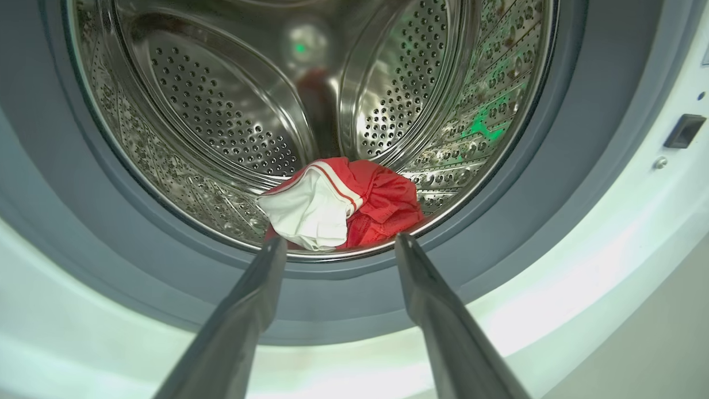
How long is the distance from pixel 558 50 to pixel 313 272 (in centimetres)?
23.0

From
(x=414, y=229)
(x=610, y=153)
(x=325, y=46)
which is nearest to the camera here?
(x=610, y=153)

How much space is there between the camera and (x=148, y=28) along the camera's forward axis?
0.318 m

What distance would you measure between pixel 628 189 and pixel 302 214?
9.85 inches

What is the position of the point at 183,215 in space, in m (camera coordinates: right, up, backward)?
(-0.124, -0.012, -0.200)

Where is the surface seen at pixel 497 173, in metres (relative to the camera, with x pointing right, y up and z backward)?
(0.114, 0.021, -0.225)

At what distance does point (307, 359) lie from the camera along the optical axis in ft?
0.692

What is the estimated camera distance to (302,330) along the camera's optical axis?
0.605ft

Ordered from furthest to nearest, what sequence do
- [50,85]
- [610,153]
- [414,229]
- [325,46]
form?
[325,46]
[414,229]
[610,153]
[50,85]

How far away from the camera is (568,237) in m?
0.194

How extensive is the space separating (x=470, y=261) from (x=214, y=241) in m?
0.188

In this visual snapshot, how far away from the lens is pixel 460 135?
41.5 cm

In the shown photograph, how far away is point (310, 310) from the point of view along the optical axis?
0.629ft

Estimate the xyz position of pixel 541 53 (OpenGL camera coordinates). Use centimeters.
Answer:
(13.2, 10.4, -19.5)

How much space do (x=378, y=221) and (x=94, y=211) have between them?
0.212m

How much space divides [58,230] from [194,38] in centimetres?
32.5

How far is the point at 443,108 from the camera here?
0.458 metres

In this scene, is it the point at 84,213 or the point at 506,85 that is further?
the point at 506,85

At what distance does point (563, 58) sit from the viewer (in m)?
0.174

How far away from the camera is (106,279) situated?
0.412 ft

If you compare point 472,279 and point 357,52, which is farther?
point 357,52

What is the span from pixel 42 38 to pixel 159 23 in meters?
0.277
